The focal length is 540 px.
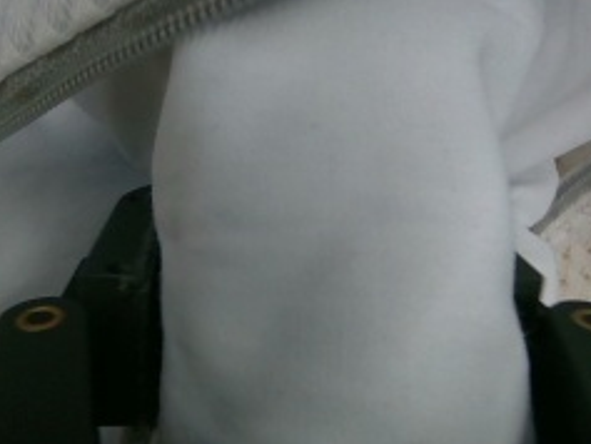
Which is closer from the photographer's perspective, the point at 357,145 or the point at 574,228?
the point at 357,145

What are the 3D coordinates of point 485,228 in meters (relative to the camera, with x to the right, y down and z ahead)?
(0.021, 0.001, 0.063)

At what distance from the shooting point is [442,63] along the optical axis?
66mm

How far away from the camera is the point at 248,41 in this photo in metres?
0.064

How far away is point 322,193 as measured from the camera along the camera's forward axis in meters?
0.062

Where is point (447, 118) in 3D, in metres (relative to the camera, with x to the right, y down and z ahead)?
(0.017, -0.012, 0.064)

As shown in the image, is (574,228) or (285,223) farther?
(574,228)

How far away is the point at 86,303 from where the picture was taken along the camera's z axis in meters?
0.074

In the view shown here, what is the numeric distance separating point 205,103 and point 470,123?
32 mm

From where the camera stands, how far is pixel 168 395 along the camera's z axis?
2.78 inches

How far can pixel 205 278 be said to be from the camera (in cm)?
6.7

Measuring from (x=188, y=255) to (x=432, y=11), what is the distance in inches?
1.69

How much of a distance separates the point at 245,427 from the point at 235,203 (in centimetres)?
2.6

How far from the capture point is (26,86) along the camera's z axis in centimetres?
7.7

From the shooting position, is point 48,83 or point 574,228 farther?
point 574,228

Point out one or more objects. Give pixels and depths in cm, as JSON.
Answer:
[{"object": "white cloth", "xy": [332, 268], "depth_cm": 6.2}]

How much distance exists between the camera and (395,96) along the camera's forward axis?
6.3cm
